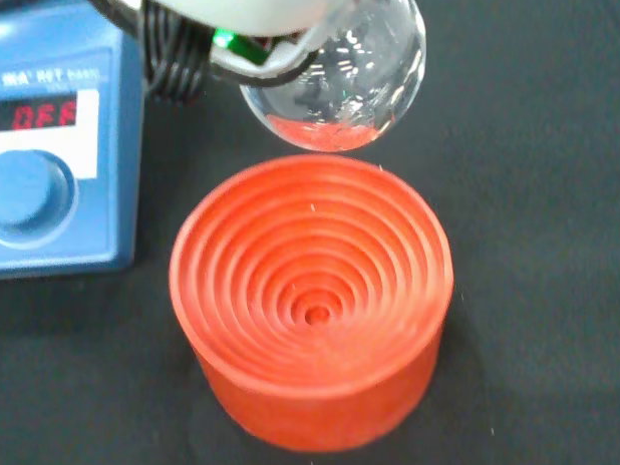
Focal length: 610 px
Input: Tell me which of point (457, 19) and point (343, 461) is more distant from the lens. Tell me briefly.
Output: Checking point (457, 19) against point (343, 461), the farther from the camera turns out to be point (457, 19).
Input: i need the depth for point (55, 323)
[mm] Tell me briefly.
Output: The camera is separated from point (55, 323) by 290 mm.
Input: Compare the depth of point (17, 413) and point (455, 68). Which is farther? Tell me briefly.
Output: Of point (17, 413) and point (455, 68), the one farther from the camera is point (455, 68).
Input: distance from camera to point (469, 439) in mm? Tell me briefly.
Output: In this image, the depth of point (469, 439) is roughly 256 mm.
